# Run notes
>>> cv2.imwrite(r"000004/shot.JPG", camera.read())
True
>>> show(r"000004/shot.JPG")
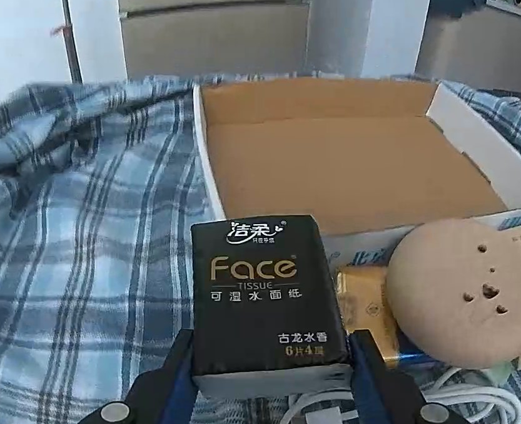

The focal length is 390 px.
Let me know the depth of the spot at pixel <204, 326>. About 11 cm.
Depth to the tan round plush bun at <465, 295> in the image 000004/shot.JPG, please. About 16 cm.
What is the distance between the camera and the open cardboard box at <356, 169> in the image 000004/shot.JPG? About 30 cm.
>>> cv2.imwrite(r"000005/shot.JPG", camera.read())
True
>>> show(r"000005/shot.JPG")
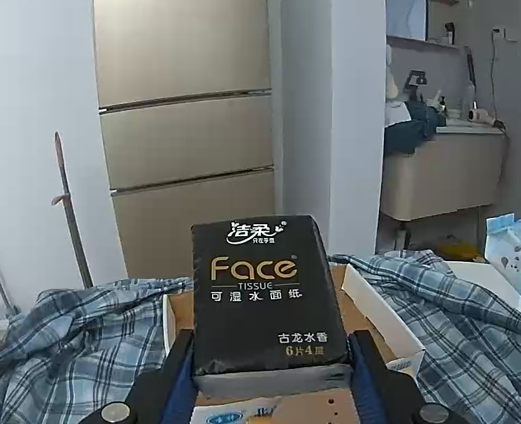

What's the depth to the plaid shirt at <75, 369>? About 36 cm.
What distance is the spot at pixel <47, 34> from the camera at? About 130 cm.
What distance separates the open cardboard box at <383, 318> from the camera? About 42 cm.
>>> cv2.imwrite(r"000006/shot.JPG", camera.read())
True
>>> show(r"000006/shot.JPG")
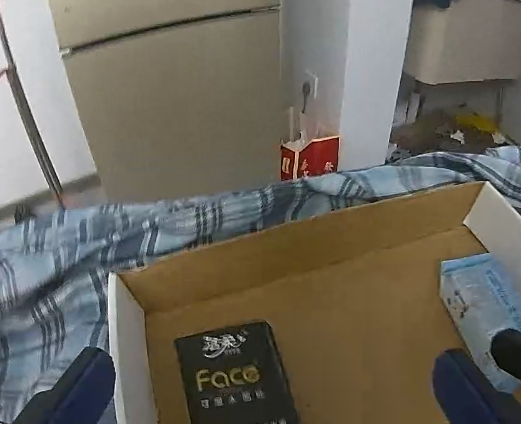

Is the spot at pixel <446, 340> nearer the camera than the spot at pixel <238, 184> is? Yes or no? Yes.
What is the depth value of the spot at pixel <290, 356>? About 19 cm.
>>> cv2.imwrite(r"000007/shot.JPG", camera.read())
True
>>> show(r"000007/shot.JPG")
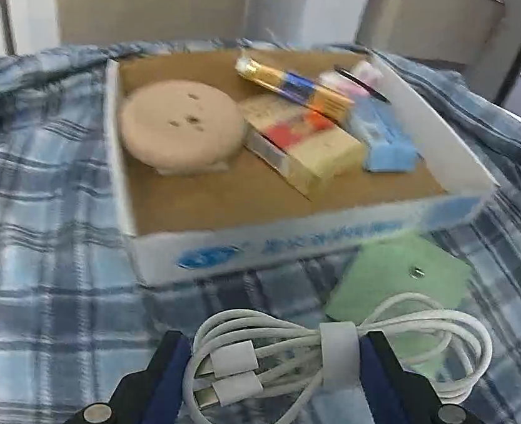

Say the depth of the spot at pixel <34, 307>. About 17 cm.
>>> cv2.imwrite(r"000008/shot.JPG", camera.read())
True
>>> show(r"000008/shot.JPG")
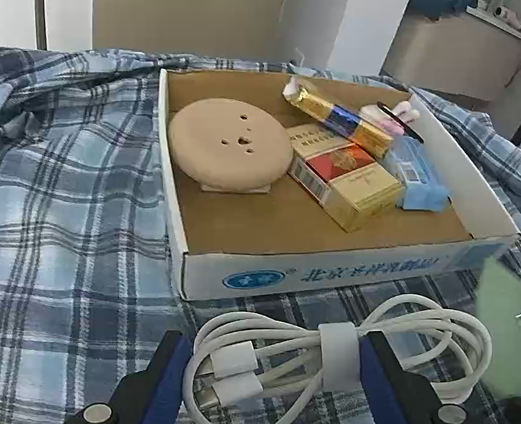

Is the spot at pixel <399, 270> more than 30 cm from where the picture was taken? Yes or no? No.
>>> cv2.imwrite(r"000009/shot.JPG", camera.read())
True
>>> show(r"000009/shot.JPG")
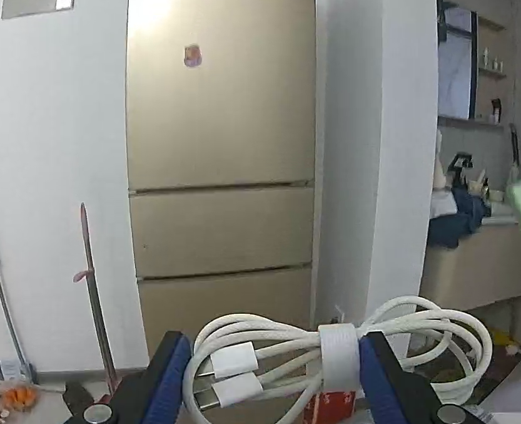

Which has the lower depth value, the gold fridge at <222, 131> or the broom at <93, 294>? The gold fridge.
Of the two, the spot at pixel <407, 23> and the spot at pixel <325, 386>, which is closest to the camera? The spot at pixel <325, 386>.
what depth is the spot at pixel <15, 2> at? About 120 cm.
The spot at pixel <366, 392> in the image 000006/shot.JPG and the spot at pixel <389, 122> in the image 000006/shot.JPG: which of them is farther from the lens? The spot at pixel <389, 122> in the image 000006/shot.JPG.
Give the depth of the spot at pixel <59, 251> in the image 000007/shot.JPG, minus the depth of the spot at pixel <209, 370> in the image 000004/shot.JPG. 9 cm.
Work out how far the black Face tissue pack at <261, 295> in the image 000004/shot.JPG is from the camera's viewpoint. About 12 cm.
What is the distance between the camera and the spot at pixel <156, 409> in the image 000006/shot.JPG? About 17 cm.
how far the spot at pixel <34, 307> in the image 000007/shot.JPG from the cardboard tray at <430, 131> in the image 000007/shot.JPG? About 31 cm.
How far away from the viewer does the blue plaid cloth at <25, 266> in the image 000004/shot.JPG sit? About 22 cm.
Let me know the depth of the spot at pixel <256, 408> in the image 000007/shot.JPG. About 16 cm.
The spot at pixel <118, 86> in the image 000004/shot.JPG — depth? About 31 cm.
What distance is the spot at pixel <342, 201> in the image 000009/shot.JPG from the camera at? About 154 cm.
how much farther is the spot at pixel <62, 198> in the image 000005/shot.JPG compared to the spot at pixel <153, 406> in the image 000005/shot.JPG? About 113 cm.
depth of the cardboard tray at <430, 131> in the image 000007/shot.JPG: About 29 cm.
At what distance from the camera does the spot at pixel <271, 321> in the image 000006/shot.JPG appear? About 21 cm.
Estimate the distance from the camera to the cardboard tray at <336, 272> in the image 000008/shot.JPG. About 21 cm.
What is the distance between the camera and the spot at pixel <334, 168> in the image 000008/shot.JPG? About 27 cm.
